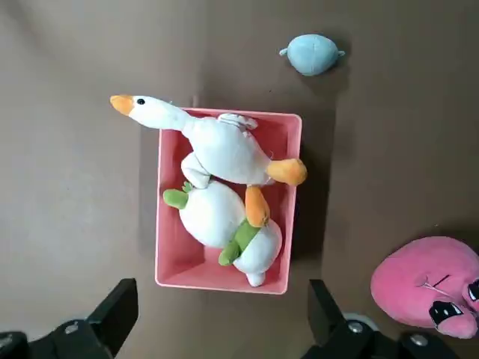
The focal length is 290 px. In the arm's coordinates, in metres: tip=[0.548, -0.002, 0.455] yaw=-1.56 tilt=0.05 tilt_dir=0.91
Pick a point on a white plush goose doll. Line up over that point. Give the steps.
White plush goose doll: at (227, 152)
Where the gripper would land: (244, 189)
Error right in the image ≈ -0.026 m
Error up in the image ≈ 0.072 m
Image right, in the arm's axes = (cos(yaw), sin(yaw)) = (cos(-1.56), sin(-1.56)) = (0.011, -1.000)
Image up, in the arm's axes = (-sin(yaw), cos(yaw)) = (1.000, 0.011)
Move = error right × image right + error up × image up = -0.026 × (0.011, -1.000) + 0.072 × (1.000, 0.011) = (0.072, 0.027) m
Target = tip + move = (0.548, -0.002) + (0.072, 0.027) = (0.620, 0.025) m
Distance to move = √(0.072² + 0.027²) = 0.077 m
Lined up already (within 0.02 m)? 0.077 ≥ 0.02, so no
